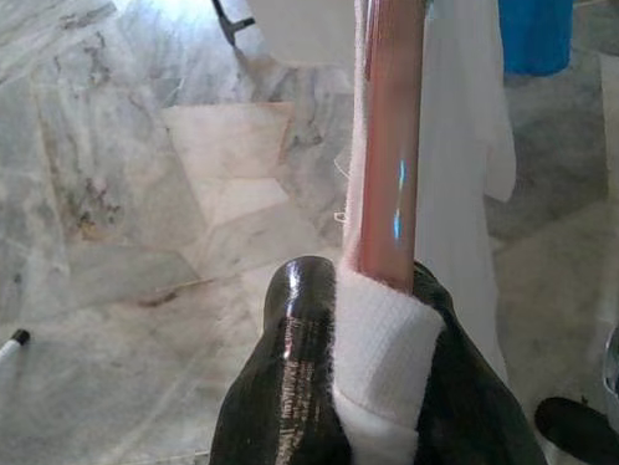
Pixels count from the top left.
For this image, determine the depth of point [402, 146]. I need it in cm.
Answer: approximately 6.6 centimetres
Using depth, how far is point [103, 139] from point [547, 245]? I need it in cm.
Answer: approximately 101.3 centimetres
Which one is more distant from the lens: point [103, 139] or point [547, 245]?
Answer: point [103, 139]
What's the camera's distance to point [598, 107]? I need it in cm.
Answer: approximately 93.5 centimetres
Is point [546, 369] set back farther from the camera than point [614, 75]? Answer yes or no.
Answer: no
Quick one: depth of point [185, 463]? I need it in cm.
Answer: approximately 80.7 centimetres
What is the distance between point [546, 369] and point [402, 146], measured point to point? I need it in cm.
Answer: approximately 76.8 centimetres
